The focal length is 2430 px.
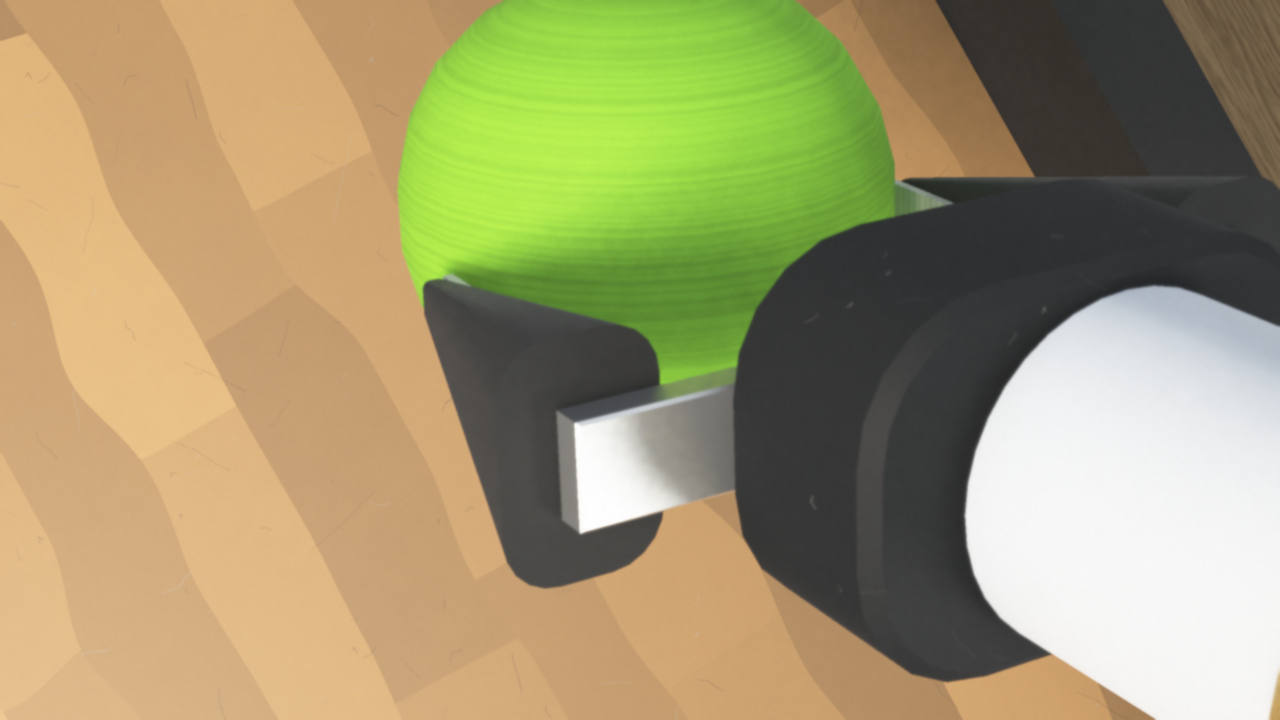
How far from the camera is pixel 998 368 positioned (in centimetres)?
29.4

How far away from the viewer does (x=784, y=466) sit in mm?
306

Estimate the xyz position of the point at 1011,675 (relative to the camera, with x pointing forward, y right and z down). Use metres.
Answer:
(0.620, 0.095, 0.080)

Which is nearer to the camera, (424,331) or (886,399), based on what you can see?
(886,399)

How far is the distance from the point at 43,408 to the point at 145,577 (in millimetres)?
50

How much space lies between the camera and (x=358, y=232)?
0.619 meters

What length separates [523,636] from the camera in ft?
2.034

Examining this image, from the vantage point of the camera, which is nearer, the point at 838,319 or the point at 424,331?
the point at 838,319

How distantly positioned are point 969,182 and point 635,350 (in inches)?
4.06

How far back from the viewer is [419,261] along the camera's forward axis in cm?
38.6

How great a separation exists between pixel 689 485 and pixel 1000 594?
4.5 cm

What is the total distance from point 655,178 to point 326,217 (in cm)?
27.1

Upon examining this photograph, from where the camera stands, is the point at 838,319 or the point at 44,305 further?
the point at 44,305

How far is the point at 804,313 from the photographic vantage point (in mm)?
305

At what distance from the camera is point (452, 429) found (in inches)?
24.39

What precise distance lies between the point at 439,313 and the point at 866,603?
8.8cm

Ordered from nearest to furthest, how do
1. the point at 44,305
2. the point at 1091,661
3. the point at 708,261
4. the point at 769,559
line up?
the point at 1091,661 < the point at 769,559 < the point at 708,261 < the point at 44,305

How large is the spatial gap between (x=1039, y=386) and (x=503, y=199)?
108 mm

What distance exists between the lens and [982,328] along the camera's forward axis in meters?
0.291

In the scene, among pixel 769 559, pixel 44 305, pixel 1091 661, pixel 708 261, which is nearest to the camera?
pixel 1091 661

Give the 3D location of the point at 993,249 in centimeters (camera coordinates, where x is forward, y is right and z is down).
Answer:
(30.5, 4.4, -1.4)

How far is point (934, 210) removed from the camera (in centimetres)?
32.0

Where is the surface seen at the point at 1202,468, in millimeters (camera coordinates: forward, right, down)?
(265, 61, 12)
